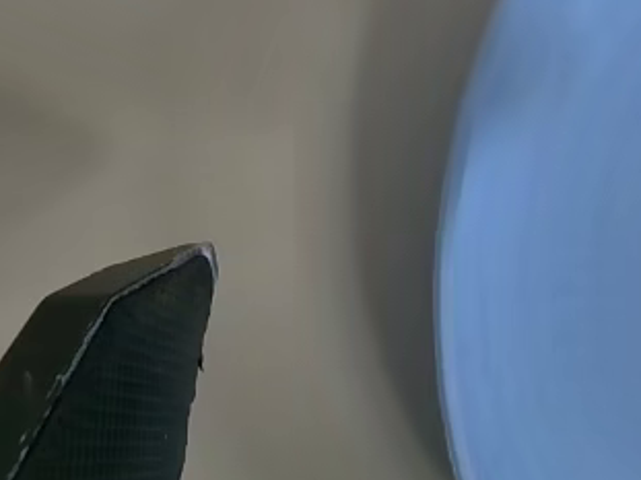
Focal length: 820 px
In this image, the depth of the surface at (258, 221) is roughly 12.7 cm.
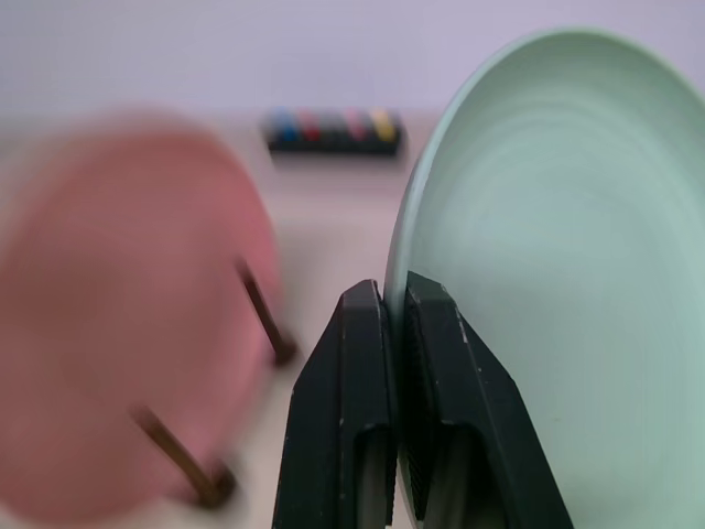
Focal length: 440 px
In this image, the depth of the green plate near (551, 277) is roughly 13.5 cm.
